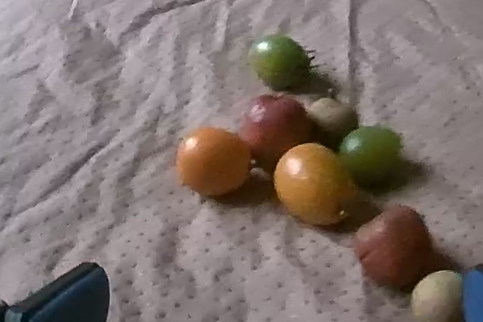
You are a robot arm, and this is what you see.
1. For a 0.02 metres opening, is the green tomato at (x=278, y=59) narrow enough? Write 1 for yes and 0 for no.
0
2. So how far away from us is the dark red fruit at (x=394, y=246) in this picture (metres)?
0.213 metres
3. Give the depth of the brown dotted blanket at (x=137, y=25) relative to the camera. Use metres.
0.383 metres
